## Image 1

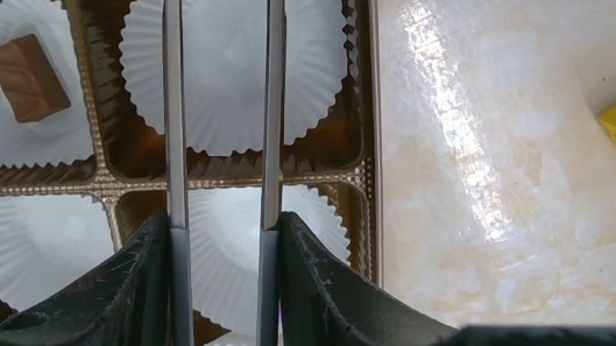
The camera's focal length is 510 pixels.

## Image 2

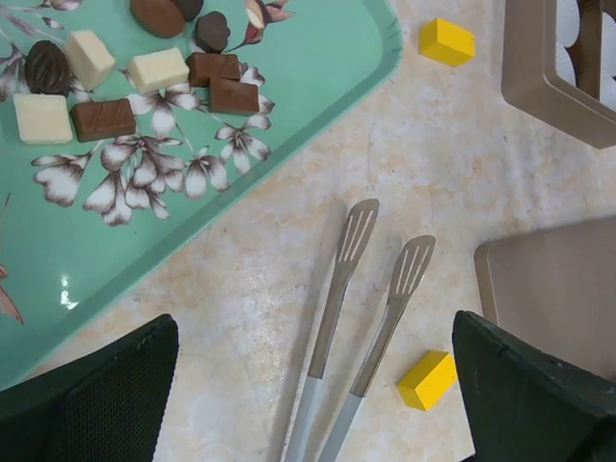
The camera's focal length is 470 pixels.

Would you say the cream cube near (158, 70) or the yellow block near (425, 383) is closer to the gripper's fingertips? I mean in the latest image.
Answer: cream cube
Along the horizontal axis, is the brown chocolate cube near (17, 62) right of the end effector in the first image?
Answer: Nope.
